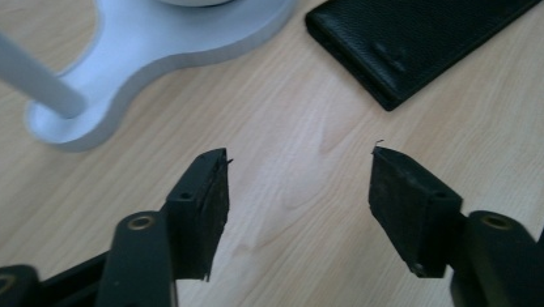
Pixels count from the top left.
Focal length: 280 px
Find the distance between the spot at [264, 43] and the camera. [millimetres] The depth is 217 mm.
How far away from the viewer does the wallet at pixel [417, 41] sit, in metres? Estimated at 0.193 m.
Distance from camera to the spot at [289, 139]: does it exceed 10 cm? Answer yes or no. yes
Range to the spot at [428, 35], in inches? The camera is 7.6 in from the spot at [428, 35].
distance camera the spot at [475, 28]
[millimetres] It's 196 mm away.
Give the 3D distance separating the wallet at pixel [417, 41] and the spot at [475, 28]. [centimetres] They're about 4.3 cm apart.
